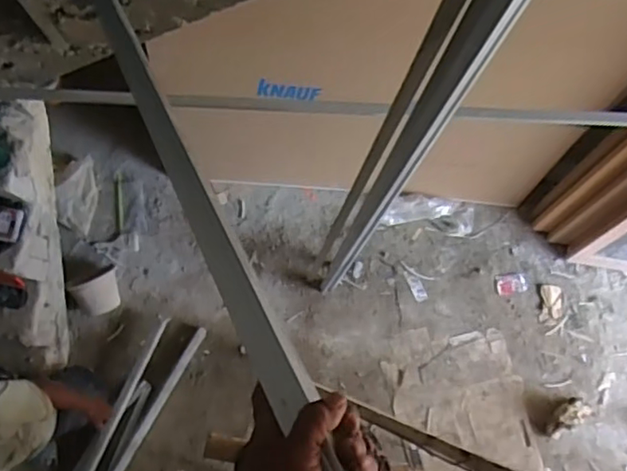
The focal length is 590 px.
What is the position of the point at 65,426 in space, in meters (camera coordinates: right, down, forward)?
(-0.830, 0.639, 1.856)

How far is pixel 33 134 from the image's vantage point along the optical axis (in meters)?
1.888

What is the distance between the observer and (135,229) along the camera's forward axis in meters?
2.709

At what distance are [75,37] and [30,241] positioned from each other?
34.29 inches

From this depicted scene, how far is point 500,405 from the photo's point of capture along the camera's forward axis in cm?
272.1

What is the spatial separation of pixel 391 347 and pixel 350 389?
0.881ft

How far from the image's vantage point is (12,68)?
1.616m

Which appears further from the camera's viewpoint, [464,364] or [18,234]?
[464,364]

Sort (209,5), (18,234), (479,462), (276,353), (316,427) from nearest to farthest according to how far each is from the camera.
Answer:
(316,427) → (276,353) → (209,5) → (479,462) → (18,234)

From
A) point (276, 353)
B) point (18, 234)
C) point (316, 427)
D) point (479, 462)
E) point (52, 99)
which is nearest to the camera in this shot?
point (316, 427)

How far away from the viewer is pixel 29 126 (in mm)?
1868

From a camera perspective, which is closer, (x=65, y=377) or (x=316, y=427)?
(x=316, y=427)

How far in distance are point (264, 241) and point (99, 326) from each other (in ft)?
2.784

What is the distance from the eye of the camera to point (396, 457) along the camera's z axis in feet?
8.396

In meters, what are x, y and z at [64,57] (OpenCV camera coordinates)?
(-0.629, -0.446, 1.492)

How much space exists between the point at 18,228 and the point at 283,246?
3.889ft

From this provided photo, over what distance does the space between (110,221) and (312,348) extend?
1.120 m

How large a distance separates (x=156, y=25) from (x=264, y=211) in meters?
1.544

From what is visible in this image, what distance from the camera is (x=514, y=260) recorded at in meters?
2.836

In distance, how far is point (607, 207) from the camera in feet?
8.144

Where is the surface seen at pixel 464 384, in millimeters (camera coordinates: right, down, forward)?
(682, 682, 2726)

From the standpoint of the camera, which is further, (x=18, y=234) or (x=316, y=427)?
(x=18, y=234)

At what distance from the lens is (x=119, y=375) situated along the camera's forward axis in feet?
8.270
